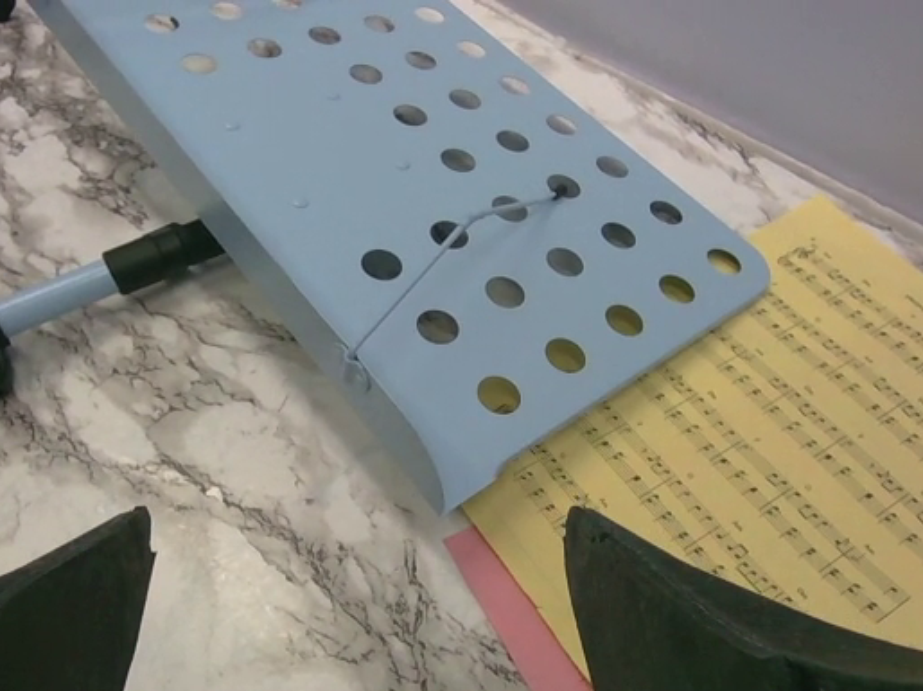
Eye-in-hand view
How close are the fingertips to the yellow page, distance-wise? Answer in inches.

10.3 in

